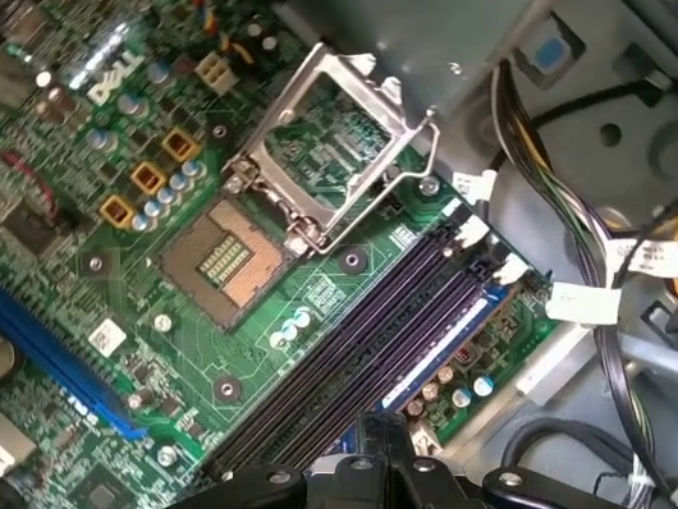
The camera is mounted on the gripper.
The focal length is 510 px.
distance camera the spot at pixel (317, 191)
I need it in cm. 20.7 centimetres
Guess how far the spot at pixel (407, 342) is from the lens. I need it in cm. 20.2 centimetres
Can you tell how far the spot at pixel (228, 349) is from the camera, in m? 0.209 metres
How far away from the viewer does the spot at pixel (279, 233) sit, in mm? 207 millimetres
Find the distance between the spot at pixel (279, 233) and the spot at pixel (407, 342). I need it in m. 0.068 metres
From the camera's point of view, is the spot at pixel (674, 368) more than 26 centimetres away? no
